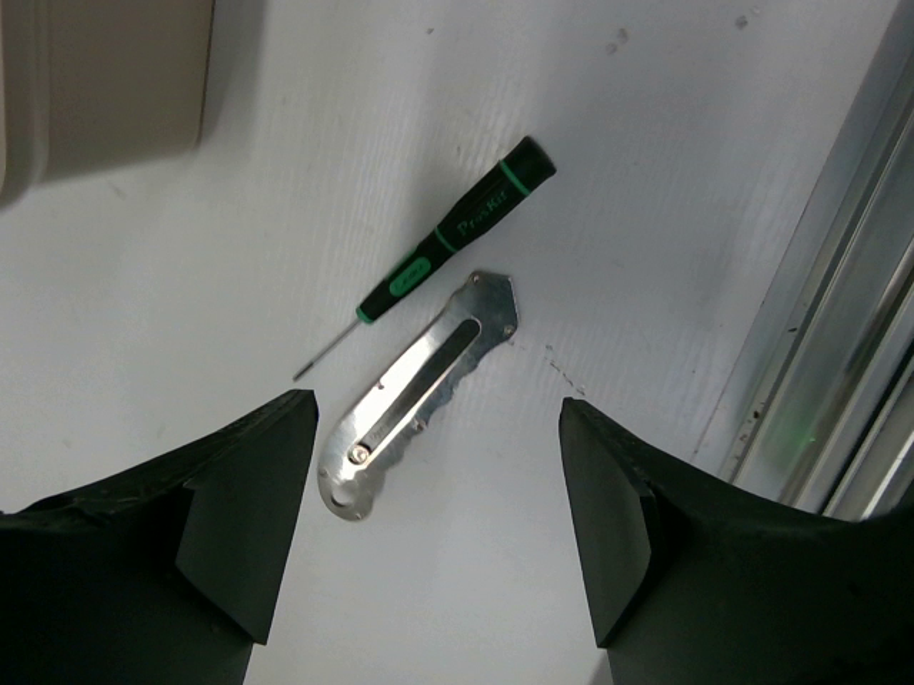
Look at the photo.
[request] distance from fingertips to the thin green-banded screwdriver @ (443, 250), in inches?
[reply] 3.4
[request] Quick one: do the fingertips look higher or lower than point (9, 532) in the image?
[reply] higher
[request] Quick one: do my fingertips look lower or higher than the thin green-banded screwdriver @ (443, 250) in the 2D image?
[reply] lower
